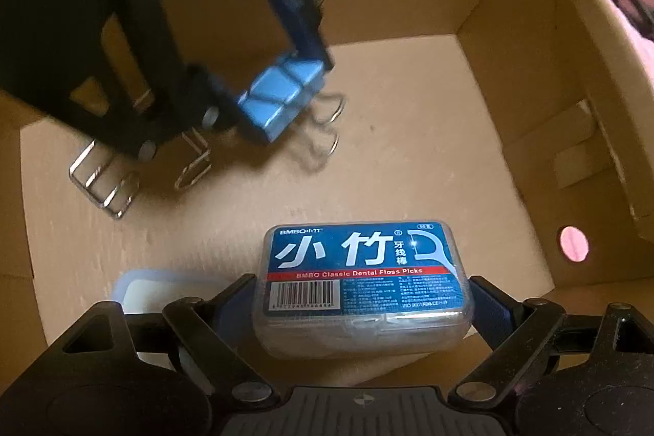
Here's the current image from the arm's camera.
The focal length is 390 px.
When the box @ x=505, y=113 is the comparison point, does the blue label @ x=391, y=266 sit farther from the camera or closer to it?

closer

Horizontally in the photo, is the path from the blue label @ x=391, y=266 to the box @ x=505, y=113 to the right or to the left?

right

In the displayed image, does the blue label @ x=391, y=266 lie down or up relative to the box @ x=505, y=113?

down

